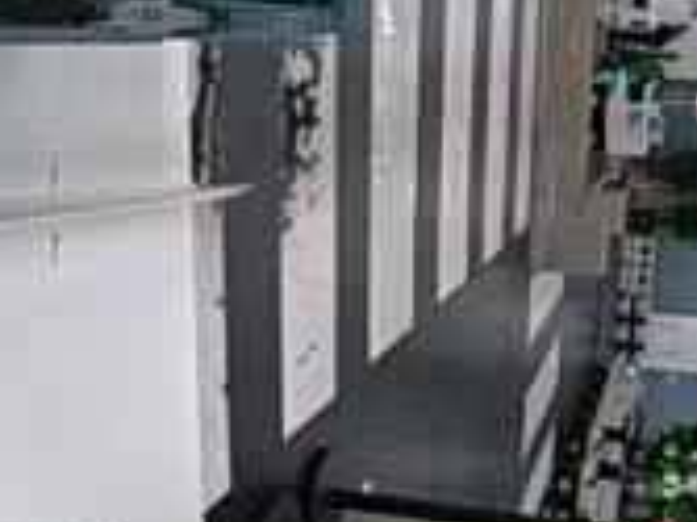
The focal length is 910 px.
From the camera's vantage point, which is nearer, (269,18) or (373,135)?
(269,18)

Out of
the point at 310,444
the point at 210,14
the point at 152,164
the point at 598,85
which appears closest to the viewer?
the point at 210,14

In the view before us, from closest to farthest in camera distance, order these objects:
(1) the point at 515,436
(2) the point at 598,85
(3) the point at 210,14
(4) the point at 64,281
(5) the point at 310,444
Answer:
1. (3) the point at 210,14
2. (4) the point at 64,281
3. (5) the point at 310,444
4. (1) the point at 515,436
5. (2) the point at 598,85

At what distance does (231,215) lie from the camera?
228.9cm

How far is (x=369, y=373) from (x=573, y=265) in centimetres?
375.7

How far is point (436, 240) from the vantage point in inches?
161.25

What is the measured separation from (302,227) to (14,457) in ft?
7.276

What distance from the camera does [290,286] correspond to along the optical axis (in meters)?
2.642

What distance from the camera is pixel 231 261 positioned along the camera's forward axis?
230.9 cm

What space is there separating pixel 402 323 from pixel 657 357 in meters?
10.703

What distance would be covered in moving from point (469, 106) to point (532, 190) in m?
2.103

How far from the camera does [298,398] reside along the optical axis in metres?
2.774

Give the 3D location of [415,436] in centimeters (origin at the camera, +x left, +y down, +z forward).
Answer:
(-31.0, 79.7, 408.6)

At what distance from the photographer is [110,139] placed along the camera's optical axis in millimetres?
554

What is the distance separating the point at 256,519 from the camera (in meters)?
2.568

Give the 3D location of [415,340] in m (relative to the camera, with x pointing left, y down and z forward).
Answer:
(-0.300, 0.348, 3.949)

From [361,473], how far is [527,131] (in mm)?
3428

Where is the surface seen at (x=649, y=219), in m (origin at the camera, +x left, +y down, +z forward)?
(-4.577, -0.637, 13.385)

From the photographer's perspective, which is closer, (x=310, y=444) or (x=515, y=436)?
(x=310, y=444)

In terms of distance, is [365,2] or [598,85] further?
[598,85]

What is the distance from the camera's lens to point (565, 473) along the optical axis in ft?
30.746

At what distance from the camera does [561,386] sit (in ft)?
30.167

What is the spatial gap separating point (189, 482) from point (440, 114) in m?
3.455
